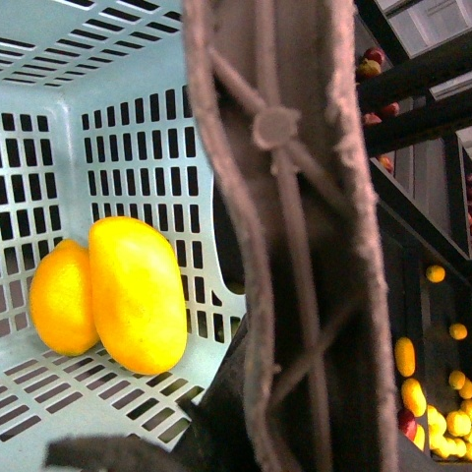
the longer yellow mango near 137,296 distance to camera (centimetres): 26
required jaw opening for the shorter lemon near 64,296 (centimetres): 5
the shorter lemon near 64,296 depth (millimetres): 273
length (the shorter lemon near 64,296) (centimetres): 8
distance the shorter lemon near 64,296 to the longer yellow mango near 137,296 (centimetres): 5
